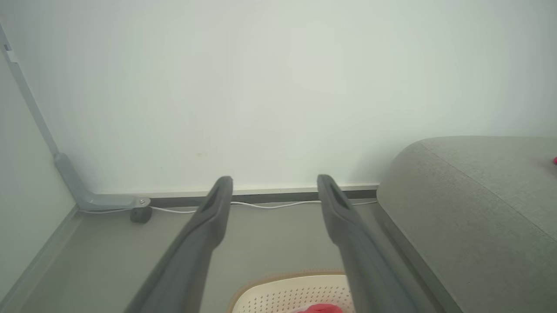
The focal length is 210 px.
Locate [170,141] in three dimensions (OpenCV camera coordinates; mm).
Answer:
(-325, -74, 615)

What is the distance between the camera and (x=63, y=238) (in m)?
0.578

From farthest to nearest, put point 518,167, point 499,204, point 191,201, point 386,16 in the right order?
point 191,201
point 386,16
point 518,167
point 499,204

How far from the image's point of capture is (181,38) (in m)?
0.473

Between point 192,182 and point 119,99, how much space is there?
0.317 meters

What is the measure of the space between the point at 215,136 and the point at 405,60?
58.3 centimetres

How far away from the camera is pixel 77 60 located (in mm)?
459

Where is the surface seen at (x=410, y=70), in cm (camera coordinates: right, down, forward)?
(37.2, -28.0, 59.9)

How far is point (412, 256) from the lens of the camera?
0.575 m

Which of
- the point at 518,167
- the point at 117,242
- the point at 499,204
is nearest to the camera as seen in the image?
the point at 499,204

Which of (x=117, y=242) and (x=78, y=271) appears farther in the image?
(x=117, y=242)

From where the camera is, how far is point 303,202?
0.824 m

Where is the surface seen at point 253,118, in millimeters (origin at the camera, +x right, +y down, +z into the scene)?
(-81, -141, 615)

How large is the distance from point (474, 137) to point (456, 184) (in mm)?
241

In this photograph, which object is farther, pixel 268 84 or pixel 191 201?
pixel 191 201

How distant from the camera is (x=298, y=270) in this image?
1.933ft

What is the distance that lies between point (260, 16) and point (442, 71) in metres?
0.549

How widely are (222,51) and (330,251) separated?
0.632 meters

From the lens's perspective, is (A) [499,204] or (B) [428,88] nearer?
(A) [499,204]

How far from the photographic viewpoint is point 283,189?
78.9cm

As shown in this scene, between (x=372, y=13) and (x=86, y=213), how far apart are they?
1.041 m

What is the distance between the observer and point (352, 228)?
0.072 metres

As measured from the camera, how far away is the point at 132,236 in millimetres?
633
